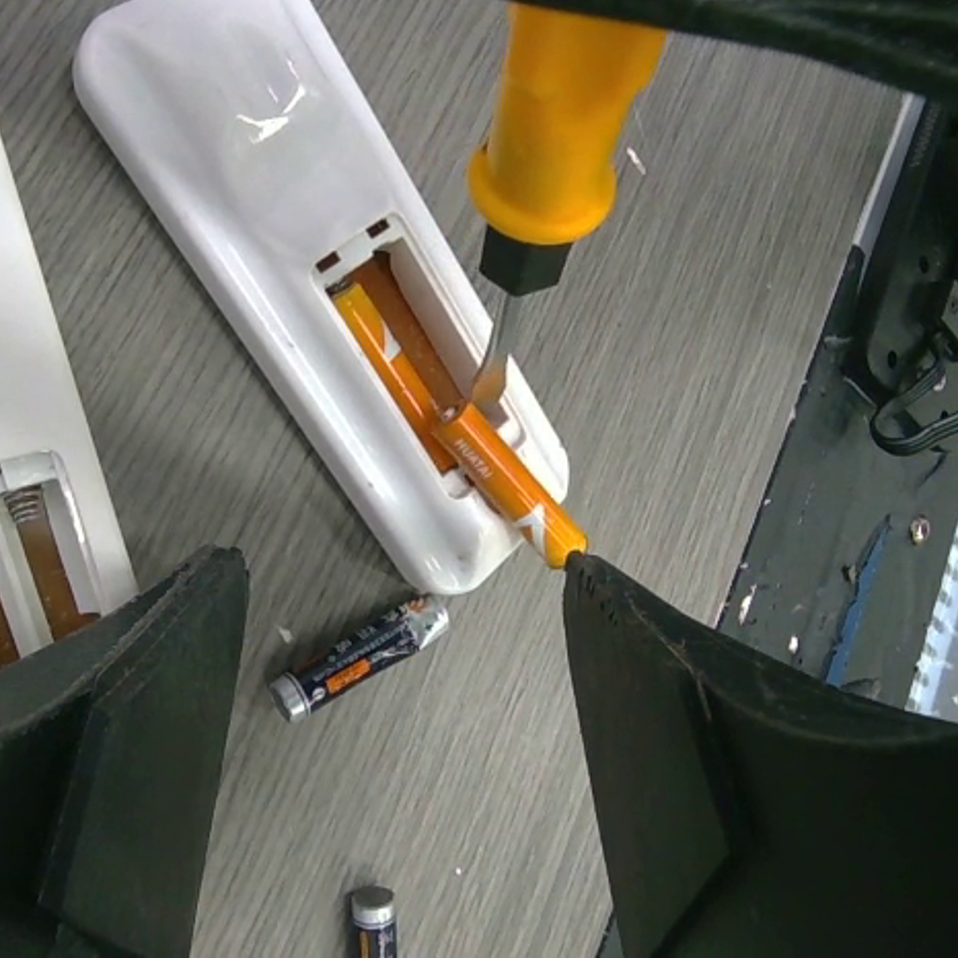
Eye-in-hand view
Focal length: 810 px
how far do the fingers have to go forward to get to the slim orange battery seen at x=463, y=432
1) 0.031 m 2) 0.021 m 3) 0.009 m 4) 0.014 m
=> 1)
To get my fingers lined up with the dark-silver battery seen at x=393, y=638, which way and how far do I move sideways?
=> 0.003 m to the left
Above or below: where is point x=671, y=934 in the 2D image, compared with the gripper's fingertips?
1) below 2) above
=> 1)
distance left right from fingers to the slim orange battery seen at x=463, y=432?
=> 0.012 m to the right
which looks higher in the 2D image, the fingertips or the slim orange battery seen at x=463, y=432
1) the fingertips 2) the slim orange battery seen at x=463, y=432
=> 2)
